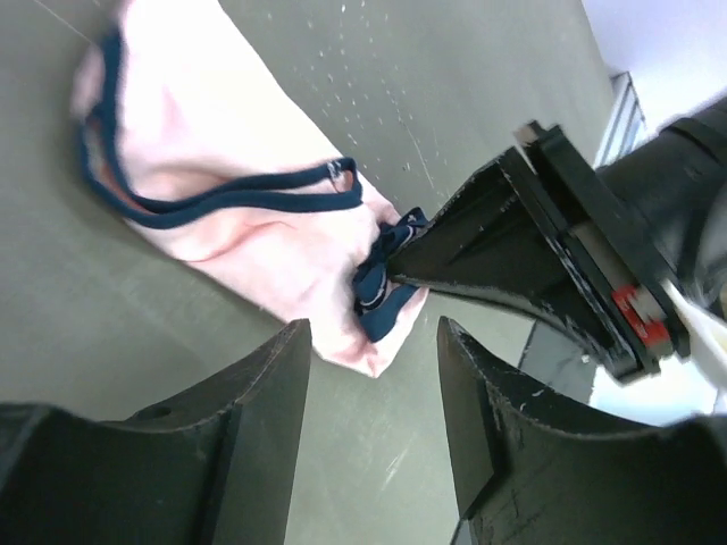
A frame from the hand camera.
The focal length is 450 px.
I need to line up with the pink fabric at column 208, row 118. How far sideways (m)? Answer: Left: 0.063 m.
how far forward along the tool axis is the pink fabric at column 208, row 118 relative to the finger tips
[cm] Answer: 7.1 cm.
